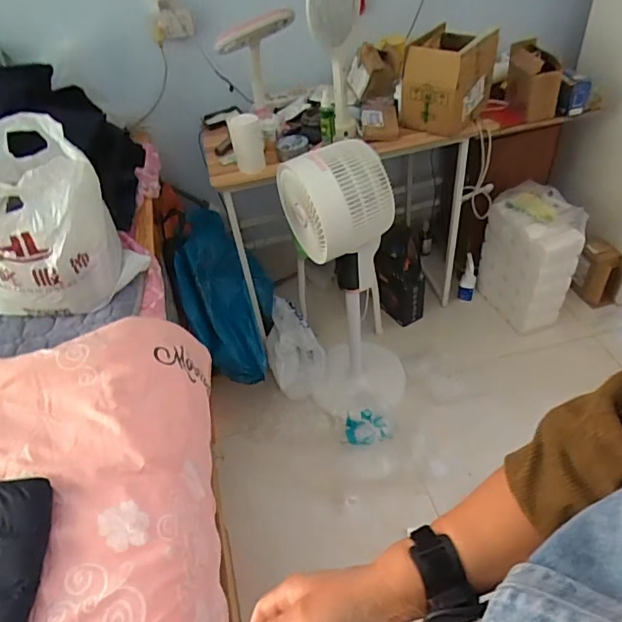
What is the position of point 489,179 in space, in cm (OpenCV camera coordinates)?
(62.1, -45.9, 174.2)

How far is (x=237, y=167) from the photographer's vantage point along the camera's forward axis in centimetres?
137.7

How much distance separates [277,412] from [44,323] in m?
0.801

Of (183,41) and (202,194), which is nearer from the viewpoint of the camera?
(183,41)

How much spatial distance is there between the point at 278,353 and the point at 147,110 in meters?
0.902

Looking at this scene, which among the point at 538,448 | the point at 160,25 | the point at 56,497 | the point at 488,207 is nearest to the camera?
the point at 538,448

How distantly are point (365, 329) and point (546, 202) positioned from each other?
0.724 metres

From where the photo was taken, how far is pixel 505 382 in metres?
1.674

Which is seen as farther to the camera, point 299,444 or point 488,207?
point 488,207

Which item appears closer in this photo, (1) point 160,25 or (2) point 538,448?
(2) point 538,448

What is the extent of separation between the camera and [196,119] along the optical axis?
5.247 ft

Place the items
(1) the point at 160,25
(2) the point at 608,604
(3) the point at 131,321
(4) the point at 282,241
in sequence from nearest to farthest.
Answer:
(2) the point at 608,604 → (3) the point at 131,321 → (1) the point at 160,25 → (4) the point at 282,241

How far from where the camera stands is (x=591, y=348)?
173.6cm

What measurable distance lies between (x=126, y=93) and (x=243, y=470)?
1.178 metres

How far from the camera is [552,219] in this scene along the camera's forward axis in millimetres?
1605

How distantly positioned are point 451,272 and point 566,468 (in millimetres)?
1713

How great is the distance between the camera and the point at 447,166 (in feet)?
6.432

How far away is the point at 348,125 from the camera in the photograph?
1.480 meters

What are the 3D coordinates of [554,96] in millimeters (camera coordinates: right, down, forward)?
(755, -665, 1548)

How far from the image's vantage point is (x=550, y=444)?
1.335 feet

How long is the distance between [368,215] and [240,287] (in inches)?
25.80

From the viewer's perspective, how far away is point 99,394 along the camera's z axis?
2.720 ft

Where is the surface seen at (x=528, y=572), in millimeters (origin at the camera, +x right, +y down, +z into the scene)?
(119, 143, 274)
